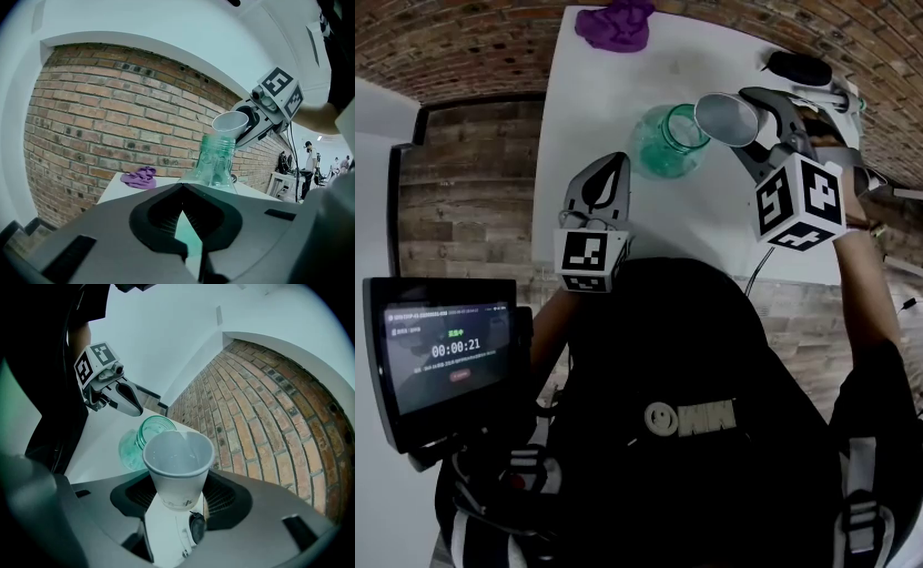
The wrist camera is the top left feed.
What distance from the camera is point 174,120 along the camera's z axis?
501 millimetres

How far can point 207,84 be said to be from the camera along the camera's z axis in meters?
0.564

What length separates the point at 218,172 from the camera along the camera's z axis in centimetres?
13.6

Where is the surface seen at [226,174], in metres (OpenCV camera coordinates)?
(0.079, 0.054, 0.137)

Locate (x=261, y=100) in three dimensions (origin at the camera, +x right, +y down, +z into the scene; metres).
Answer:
(0.175, -0.087, 0.142)

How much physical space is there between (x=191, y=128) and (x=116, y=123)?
15.85 inches

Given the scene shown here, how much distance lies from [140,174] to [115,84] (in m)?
0.468

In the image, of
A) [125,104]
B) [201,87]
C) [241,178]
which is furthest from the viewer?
[241,178]

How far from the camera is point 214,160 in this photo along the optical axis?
140mm

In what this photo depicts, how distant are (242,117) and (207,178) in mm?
152

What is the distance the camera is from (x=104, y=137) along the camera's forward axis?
0.389 metres

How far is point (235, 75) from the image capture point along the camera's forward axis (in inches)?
18.78

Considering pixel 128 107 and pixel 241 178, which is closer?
pixel 128 107

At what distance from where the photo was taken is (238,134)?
0.167 m

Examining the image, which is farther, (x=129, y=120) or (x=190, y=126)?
(x=190, y=126)

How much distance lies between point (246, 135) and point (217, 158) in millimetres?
93

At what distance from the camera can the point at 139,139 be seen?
44.8 centimetres

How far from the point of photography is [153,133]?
1.532 ft

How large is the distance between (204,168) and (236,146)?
9.4cm

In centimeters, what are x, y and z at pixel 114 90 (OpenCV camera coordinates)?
(-32.4, -25.9, 38.6)

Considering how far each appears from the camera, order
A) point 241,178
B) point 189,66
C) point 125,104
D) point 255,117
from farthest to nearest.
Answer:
point 241,178 > point 189,66 > point 125,104 > point 255,117

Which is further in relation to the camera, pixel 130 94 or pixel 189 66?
pixel 189 66

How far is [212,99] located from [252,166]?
0.845 metres
